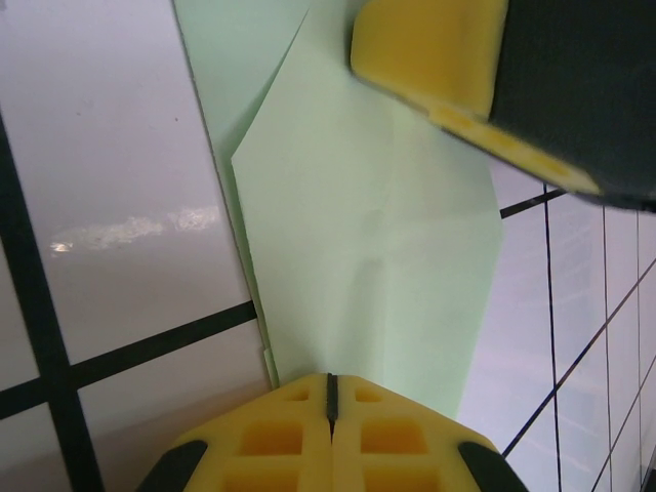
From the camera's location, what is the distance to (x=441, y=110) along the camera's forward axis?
88 mm

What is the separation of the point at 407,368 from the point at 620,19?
0.311 feet

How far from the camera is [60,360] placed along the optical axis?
0.061 metres

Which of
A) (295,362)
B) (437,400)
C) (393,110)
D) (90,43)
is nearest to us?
(90,43)

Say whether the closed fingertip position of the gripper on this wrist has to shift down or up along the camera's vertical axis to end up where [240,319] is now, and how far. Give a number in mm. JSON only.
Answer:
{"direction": "up", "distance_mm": 20}

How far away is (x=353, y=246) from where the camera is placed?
10.3 cm

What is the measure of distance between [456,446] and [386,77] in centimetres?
7.3

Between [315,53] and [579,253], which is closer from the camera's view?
[315,53]

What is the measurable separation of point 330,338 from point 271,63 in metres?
0.064

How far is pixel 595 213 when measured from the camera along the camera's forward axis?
0.248 metres

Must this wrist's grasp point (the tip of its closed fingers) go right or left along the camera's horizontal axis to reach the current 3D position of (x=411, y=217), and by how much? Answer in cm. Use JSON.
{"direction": "right", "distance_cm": 2.4}

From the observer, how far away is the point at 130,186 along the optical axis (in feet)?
0.219

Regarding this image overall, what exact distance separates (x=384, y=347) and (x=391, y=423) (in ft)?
0.141

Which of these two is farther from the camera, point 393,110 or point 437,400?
point 437,400

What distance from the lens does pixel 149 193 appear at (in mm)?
69

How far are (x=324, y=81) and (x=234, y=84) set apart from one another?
0.025 meters

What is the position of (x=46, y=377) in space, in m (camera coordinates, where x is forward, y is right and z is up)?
(0.060, -0.042, -0.019)

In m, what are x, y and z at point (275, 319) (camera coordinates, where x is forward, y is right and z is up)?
(0.088, -0.011, -0.015)

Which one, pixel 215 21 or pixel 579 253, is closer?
pixel 215 21

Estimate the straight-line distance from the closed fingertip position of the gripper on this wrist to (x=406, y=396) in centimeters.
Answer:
3.7

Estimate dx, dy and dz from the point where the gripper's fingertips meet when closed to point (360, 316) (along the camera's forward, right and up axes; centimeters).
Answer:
(1.2, 0.7, 1.6)

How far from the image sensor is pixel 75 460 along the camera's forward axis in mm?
63

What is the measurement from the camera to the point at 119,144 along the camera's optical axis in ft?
0.215

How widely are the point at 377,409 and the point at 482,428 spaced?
103 mm

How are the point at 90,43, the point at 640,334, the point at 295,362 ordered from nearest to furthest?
the point at 90,43 < the point at 295,362 < the point at 640,334

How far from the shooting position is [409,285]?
0.395 feet

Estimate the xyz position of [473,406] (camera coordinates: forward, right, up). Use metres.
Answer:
(0.150, 0.055, -0.059)
